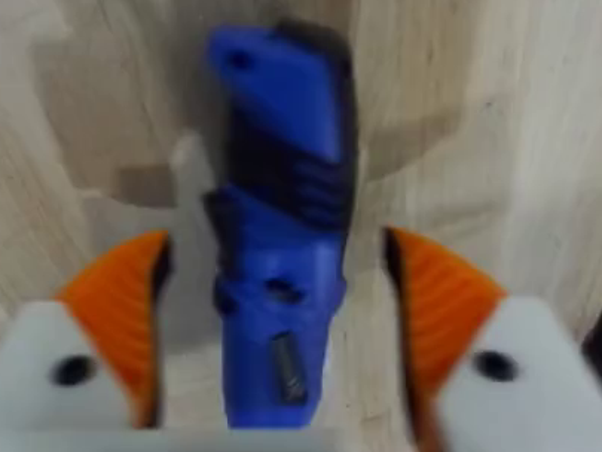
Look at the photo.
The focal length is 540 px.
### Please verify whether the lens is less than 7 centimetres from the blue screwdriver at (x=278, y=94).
no

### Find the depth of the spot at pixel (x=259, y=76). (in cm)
roughly 17.4 centimetres

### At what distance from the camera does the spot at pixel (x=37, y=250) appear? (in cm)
roughly 22.2 centimetres

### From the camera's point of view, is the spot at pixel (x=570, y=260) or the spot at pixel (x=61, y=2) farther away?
the spot at pixel (x=570, y=260)

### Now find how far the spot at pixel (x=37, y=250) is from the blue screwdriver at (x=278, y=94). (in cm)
roughly 12.5 centimetres

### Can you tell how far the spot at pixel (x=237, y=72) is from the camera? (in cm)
roughly 17.4 centimetres

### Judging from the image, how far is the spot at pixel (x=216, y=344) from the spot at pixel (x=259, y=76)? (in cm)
roughly 16.0 centimetres

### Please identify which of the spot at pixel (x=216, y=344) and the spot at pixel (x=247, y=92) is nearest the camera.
the spot at pixel (x=247, y=92)

